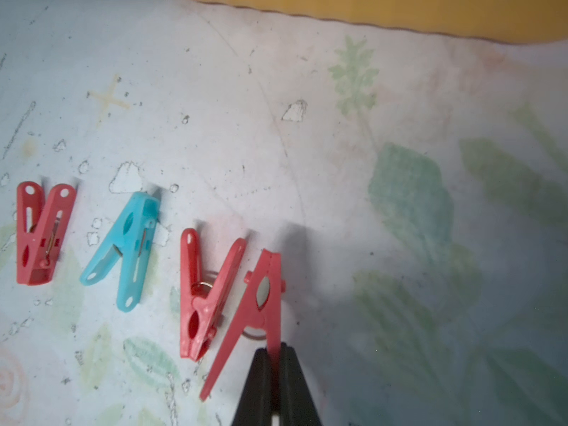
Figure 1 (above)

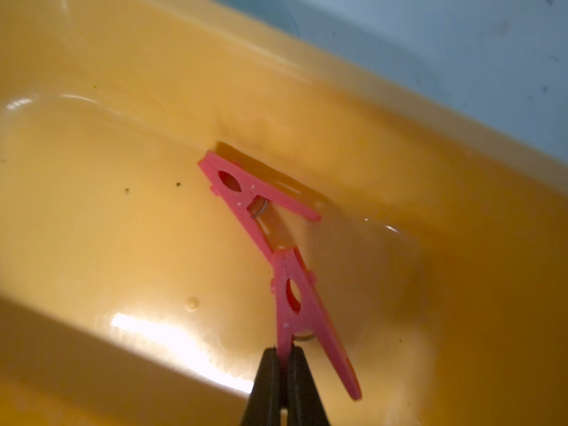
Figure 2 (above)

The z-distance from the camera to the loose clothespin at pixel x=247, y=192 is 10.9 centimetres.
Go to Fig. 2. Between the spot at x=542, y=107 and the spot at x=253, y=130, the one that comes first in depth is the spot at x=253, y=130.
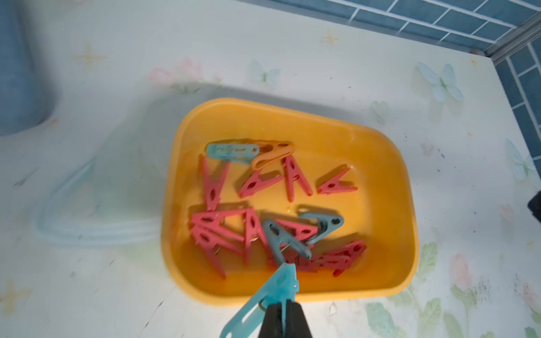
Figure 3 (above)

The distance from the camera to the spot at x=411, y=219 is 23.9 centimetres.
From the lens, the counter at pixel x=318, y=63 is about 35.4 centimetres away.
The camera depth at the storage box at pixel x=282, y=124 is 25.3 centimetres.
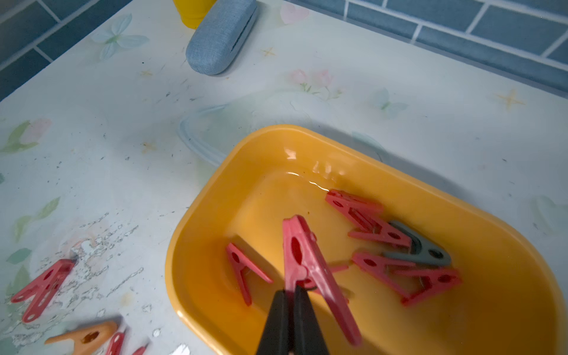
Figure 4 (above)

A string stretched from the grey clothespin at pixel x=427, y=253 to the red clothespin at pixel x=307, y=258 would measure 15.4 centimetres.
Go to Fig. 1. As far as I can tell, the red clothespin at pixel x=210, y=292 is 10.5 centimetres from the camera.
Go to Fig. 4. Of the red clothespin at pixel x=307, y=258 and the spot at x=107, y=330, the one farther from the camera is the spot at x=107, y=330.
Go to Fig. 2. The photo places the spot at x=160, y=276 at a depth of 11.1 centimetres.
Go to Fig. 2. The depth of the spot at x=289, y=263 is 10.0 centimetres.
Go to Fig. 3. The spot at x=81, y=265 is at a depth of 20.4 centimetres.
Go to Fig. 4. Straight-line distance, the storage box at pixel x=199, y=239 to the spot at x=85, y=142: 25.7 centimetres.
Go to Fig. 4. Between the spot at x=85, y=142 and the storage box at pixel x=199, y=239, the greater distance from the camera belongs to the spot at x=85, y=142.
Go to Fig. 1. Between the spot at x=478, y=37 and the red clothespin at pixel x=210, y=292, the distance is 15.7 centimetres.
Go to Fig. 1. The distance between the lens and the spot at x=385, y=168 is 11.2 centimetres.
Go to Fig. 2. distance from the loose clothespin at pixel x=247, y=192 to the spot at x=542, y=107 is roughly 15.2 centimetres
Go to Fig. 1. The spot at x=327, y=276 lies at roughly 11.0 centimetres from the camera.
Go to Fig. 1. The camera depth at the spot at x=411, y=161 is 11.1 centimetres.
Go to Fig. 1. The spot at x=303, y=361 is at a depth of 10.8 centimetres.
